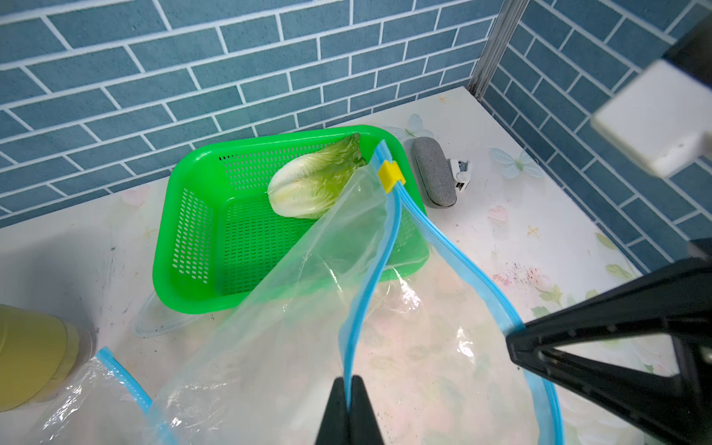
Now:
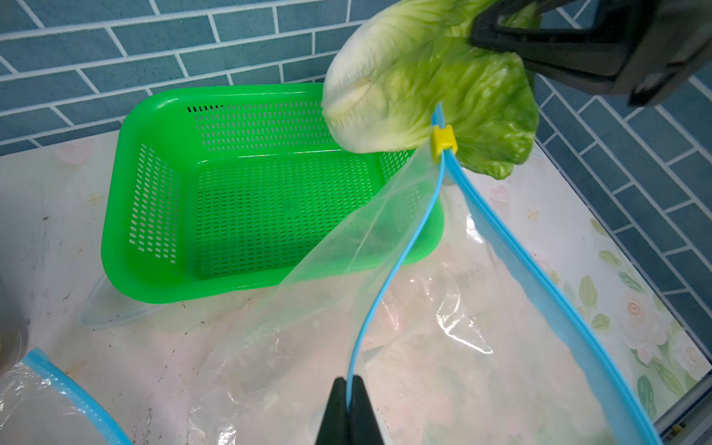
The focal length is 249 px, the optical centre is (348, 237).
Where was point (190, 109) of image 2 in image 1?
[221, 158]
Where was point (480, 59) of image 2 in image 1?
moved
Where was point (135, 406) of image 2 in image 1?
[173, 402]
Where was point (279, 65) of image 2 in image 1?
[294, 114]
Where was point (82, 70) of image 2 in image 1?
[145, 135]
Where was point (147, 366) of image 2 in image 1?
[182, 369]
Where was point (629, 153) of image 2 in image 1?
[627, 167]
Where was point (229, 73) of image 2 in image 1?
[253, 125]
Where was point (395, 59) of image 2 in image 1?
moved
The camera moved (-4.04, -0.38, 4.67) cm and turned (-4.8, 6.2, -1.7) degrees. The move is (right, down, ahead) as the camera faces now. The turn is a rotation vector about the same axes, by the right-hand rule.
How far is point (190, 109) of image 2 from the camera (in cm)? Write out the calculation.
Same point in image 1: (221, 158)
Lens distortion: small, but non-square pixels can throw off triangulation
Depth ≈ 33.2 cm
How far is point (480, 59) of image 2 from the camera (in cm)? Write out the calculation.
Same point in image 1: it moved, so can't triangulate
Depth ≈ 15.7 cm
